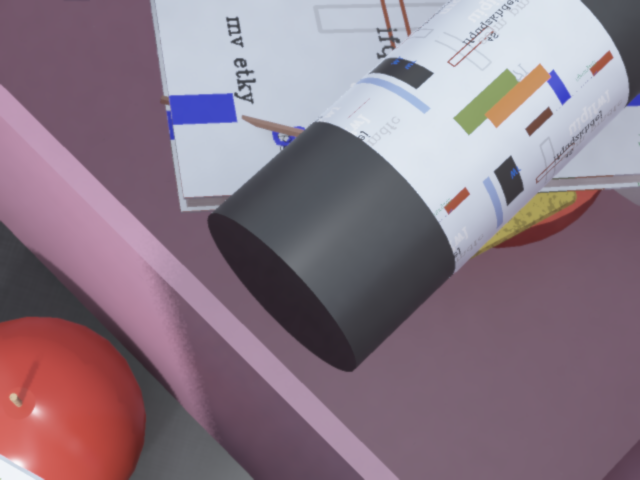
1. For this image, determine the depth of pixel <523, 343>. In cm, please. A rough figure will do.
57 cm
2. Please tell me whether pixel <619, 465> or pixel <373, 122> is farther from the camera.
Pixel <619, 465>
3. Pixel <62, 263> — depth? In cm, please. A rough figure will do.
52 cm
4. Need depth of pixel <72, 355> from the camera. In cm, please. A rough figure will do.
50 cm
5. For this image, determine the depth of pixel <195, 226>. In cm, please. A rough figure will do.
58 cm
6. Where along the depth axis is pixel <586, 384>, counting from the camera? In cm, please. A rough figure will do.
56 cm
